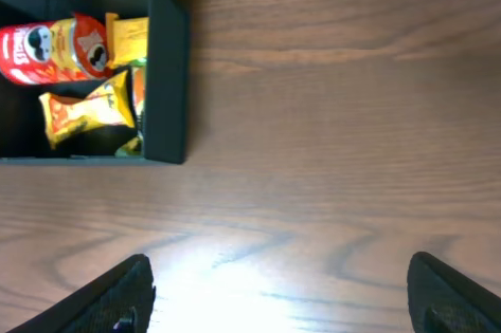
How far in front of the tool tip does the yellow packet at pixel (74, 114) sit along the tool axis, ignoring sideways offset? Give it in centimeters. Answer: 28.1 cm
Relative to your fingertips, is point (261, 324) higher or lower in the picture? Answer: lower
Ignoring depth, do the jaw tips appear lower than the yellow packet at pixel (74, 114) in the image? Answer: yes
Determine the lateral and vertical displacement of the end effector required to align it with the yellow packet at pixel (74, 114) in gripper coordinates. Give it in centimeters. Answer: left 22.0 cm / down 4.4 cm
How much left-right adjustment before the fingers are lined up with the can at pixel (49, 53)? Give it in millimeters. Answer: left 235 mm
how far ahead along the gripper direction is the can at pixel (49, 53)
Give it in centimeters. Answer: 28.9 cm
